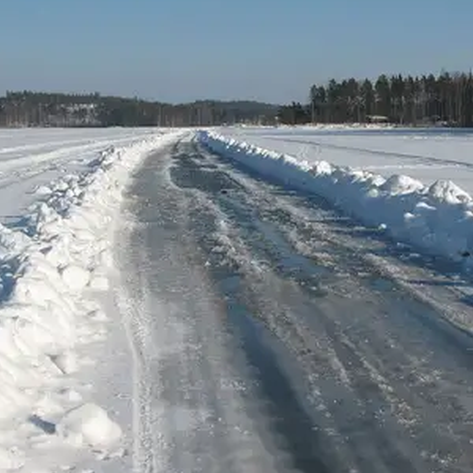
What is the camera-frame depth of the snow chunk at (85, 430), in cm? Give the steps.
Edge pixels: (55, 429), (121, 429)
Physical size across the line of sight ≈ 39.0 cm
Apparent size = 121 - 55 = 66 px
Focal length ≈ 820 px
Distance = focal length * physical size / apparent size = 820 * 39.0 / 66 = 484.5 cm
